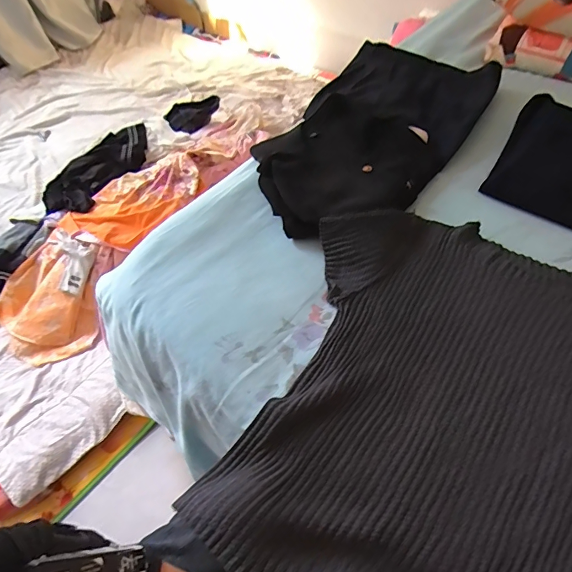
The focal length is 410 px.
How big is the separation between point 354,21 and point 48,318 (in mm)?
1592

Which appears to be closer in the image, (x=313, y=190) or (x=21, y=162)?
(x=313, y=190)

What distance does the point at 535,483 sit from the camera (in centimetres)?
42.4

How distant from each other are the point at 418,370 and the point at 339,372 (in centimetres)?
9.9

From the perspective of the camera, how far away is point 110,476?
92.7 cm

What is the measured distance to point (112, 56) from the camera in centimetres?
202.6

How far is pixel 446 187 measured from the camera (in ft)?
2.30

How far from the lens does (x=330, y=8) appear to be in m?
1.65

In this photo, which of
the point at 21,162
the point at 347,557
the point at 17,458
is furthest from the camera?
the point at 21,162

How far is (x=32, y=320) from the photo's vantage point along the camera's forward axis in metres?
1.10

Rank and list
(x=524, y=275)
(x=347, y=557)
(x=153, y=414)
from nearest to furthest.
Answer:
(x=347, y=557) < (x=524, y=275) < (x=153, y=414)

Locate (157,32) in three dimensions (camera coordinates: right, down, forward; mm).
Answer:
(-629, -1243, 2013)

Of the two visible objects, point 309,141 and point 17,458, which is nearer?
point 309,141

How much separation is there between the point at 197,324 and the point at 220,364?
6.7cm

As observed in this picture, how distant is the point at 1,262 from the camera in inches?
46.11

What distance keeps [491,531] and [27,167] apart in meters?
1.88

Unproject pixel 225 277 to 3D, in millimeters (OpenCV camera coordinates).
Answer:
(-89, -13, 602)

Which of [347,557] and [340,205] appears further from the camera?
[340,205]

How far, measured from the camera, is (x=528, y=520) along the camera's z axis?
1.324 ft

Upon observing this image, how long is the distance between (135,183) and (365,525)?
1.10 m

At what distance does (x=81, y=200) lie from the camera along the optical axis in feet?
4.07

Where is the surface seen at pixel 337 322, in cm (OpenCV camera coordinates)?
(6.8, 4.9, 54.5)

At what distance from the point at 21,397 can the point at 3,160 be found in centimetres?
111.7
